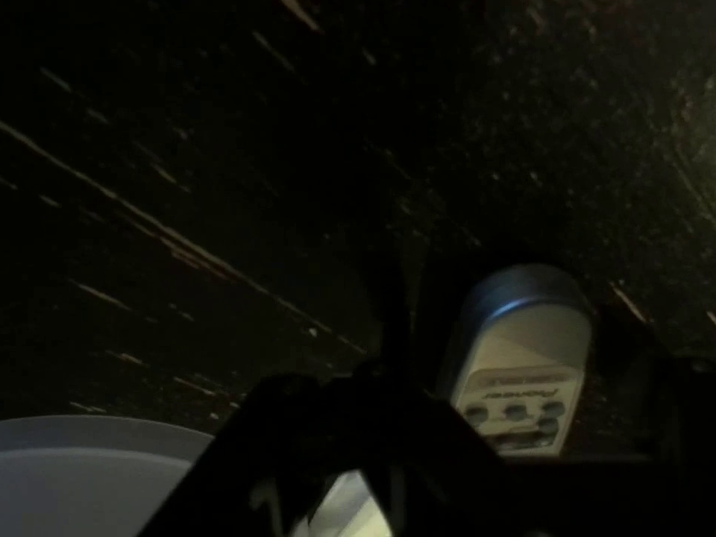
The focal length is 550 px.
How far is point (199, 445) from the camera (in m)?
0.184
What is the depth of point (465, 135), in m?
0.132
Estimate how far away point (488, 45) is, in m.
0.120
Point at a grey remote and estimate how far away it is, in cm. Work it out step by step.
Position in the image: (523, 350)
Edges: (451, 336), (585, 378)
Apparent span = √((585 − 451)² + (378 − 336)²) = 140 px
True span ≈ 4.1 cm
Distance = focal length × true span ÷ apparent span = 550 × 4.1 ÷ 140 = 16.1 cm
